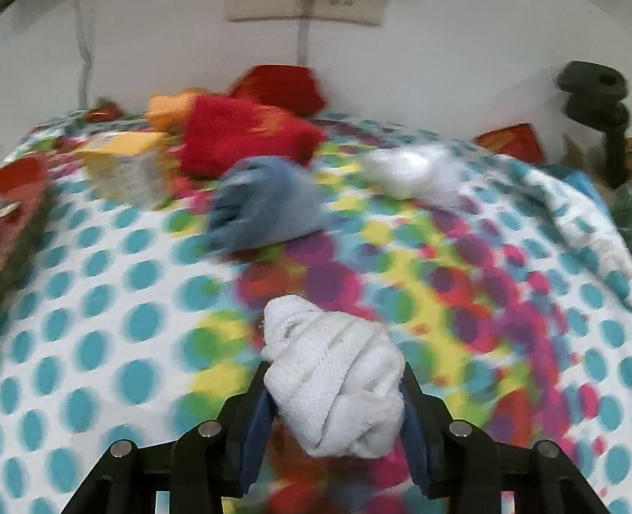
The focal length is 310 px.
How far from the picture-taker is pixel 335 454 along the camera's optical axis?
8.5 cm

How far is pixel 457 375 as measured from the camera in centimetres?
13.2

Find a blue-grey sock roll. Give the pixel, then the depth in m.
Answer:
(266, 202), 0.152 m

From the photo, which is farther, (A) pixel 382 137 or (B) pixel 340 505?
(A) pixel 382 137

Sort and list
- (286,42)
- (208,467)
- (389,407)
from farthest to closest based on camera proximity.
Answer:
(286,42), (389,407), (208,467)

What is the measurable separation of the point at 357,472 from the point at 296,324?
0.067 metres

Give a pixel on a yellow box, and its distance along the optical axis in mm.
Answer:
(128, 164), 182 mm

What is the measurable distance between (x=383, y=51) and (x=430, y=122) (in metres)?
0.100

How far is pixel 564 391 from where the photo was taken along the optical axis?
12.0 cm

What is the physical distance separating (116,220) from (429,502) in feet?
0.881

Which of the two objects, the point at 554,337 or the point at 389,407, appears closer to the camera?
the point at 389,407

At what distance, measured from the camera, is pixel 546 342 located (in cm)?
14.4

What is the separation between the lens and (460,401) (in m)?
0.123

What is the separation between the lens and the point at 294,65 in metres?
0.307

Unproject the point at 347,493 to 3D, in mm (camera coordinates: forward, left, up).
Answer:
(96, -11, -93)

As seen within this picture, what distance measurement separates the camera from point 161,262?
17.7 centimetres

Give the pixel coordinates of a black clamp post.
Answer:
(597, 111)

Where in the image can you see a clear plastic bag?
(411, 169)

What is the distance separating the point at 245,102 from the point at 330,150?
3.62 inches

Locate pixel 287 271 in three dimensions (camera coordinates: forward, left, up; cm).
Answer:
(17.4, 1.6, -0.8)

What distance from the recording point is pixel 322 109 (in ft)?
1.026
